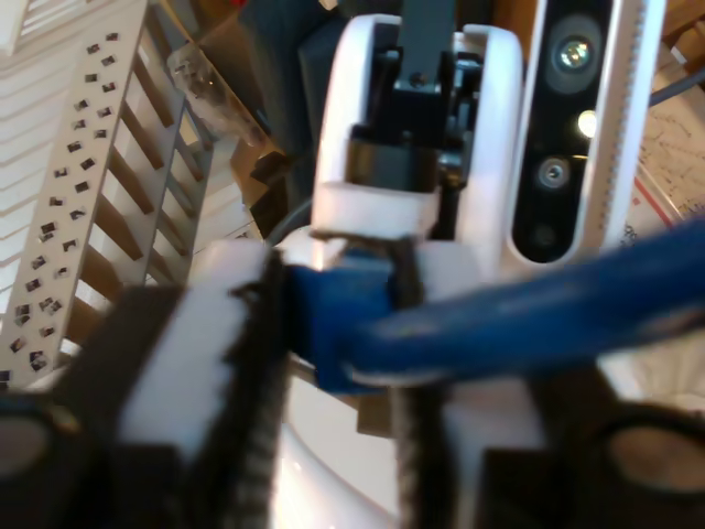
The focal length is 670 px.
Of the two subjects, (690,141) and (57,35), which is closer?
(690,141)

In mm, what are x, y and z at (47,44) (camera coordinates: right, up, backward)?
(-1673, 1163, -3616)

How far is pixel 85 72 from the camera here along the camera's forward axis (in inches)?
141.30

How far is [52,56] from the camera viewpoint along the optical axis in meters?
3.629

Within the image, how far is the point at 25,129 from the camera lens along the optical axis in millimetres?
3618

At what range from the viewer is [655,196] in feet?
4.683

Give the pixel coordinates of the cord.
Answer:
(529, 314)

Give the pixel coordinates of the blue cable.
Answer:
[343,320]

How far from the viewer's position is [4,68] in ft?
11.760

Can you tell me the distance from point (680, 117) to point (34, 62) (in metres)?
3.410

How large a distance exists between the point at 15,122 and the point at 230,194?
6.156 ft

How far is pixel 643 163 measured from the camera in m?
1.413

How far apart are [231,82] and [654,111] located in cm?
257.3

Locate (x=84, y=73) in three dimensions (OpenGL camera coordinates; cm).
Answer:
(-146.6, 100.1, -358.8)

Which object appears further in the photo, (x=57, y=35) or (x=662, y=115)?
(x=57, y=35)

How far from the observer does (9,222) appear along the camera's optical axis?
3647mm

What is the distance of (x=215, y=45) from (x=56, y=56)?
3.226 ft

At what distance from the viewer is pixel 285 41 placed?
200.6 cm
